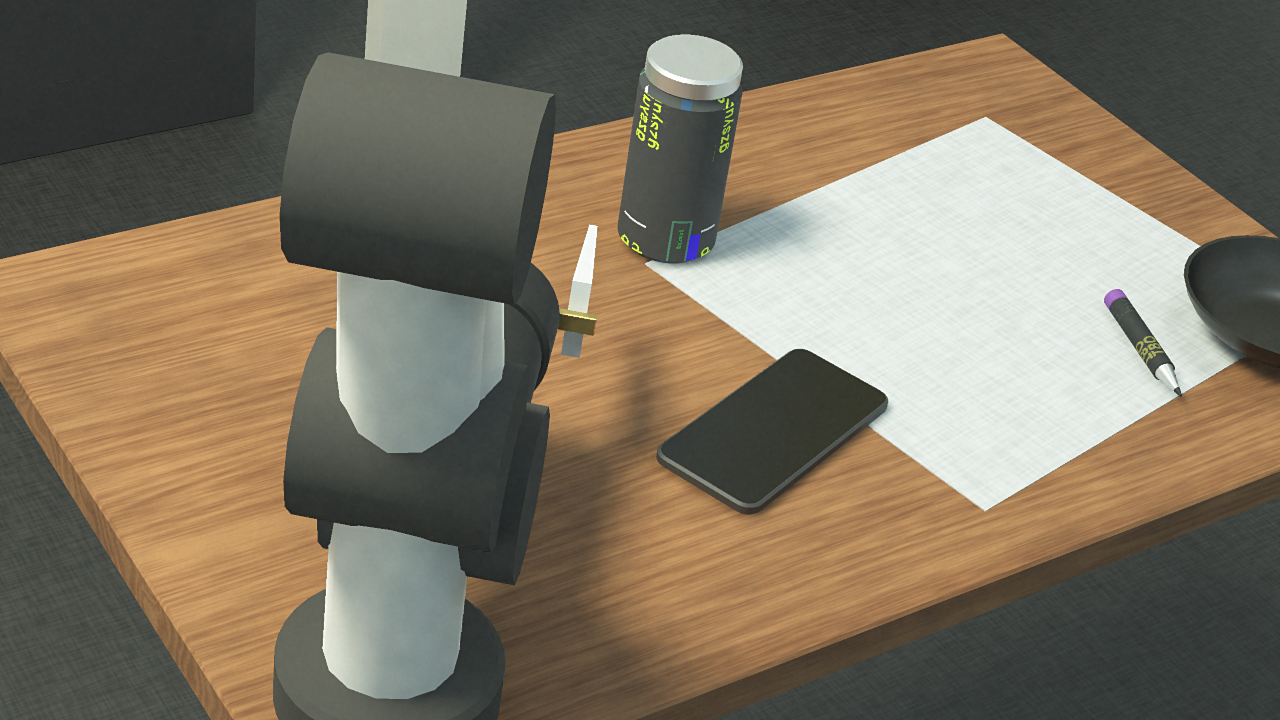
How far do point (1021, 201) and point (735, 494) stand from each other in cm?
42.9

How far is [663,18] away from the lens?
332.9 centimetres

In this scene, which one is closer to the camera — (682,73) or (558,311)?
(558,311)

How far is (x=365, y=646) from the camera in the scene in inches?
42.58

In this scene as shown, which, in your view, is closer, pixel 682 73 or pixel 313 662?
pixel 313 662

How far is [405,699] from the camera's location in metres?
1.102

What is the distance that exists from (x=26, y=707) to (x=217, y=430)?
36.01 inches

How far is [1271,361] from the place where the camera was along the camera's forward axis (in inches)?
57.22

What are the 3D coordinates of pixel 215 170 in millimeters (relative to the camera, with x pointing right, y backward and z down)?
(-544, -2856, -243)

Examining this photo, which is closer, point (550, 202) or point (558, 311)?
point (558, 311)

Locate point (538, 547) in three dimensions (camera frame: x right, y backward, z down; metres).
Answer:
(-0.057, -1.254, 0.105)

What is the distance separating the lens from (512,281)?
90.0 cm

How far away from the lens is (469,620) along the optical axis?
1.151 metres

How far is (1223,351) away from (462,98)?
76.0 centimetres

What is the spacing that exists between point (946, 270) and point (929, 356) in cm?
10.4

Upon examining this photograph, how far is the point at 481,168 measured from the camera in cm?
88.3

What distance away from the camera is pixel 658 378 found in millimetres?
1392
